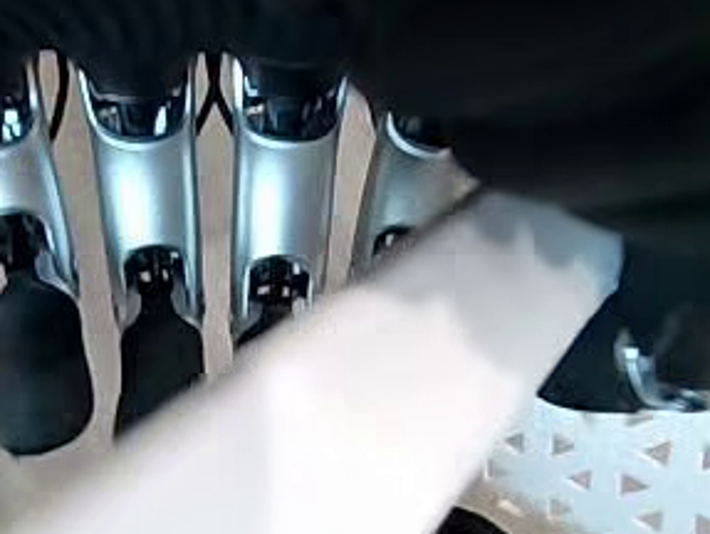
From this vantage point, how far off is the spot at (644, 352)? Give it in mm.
around 88 millimeters
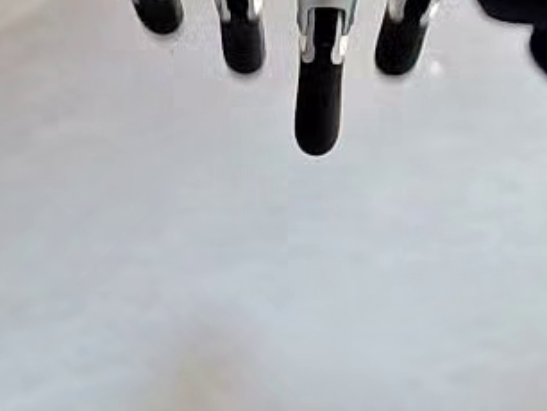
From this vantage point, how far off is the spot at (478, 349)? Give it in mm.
around 561 millimeters
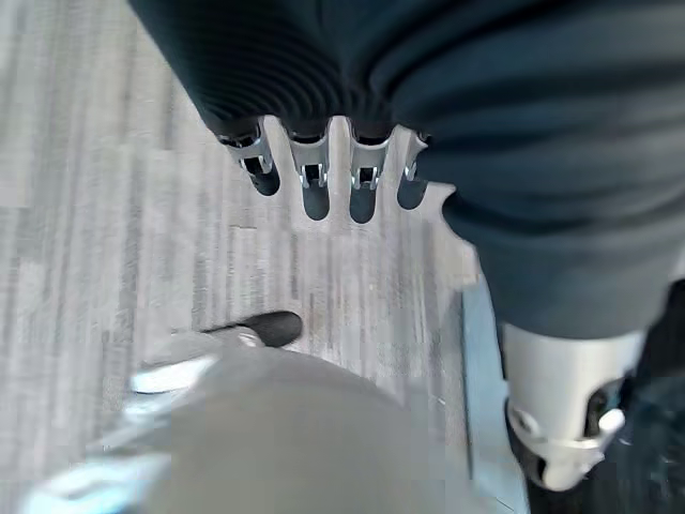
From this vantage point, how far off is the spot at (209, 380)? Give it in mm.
around 193 millimeters
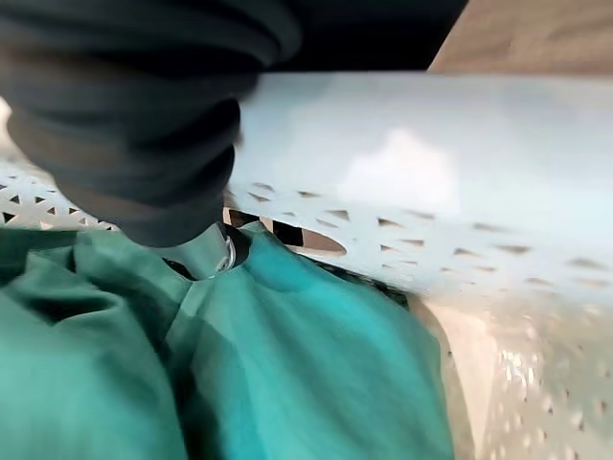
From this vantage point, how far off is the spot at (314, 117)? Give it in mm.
around 60 millimeters
